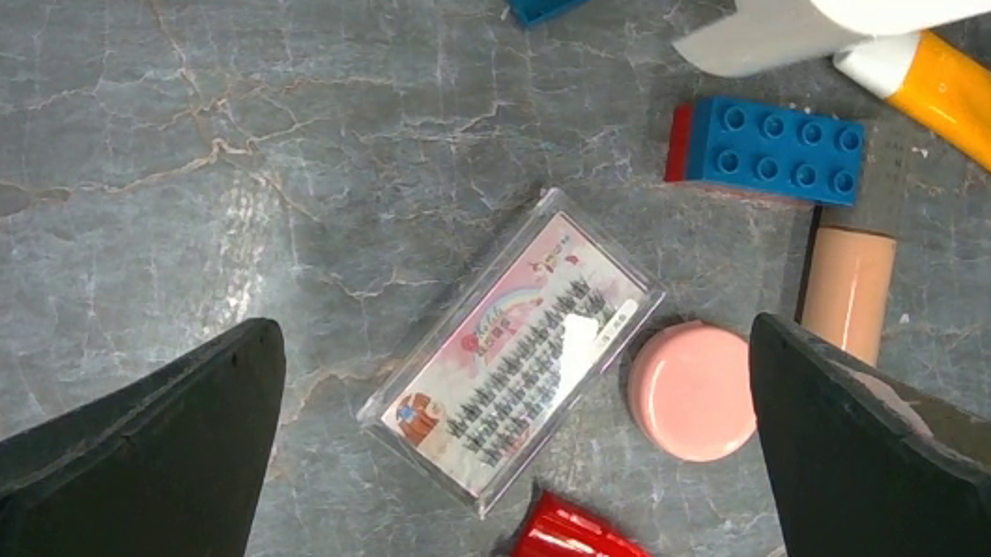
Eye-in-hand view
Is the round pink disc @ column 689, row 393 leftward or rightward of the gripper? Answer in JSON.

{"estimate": "right"}

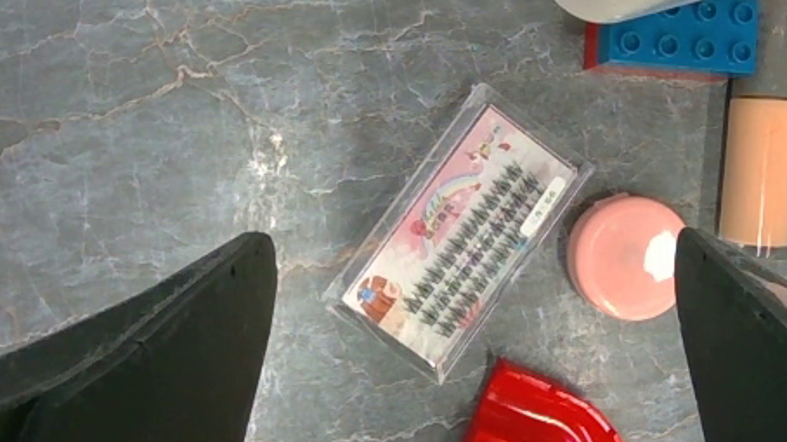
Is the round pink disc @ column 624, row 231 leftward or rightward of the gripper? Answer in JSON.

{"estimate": "right"}

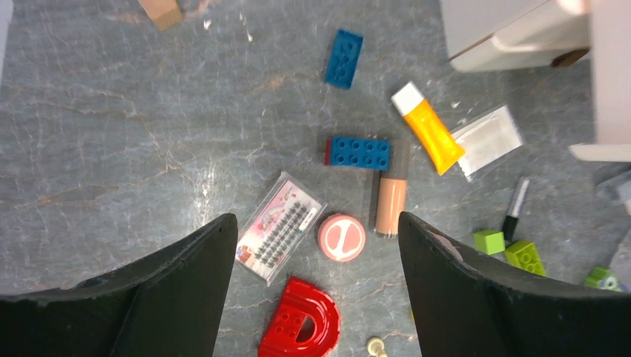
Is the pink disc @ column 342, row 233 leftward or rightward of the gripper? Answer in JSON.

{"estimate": "right"}

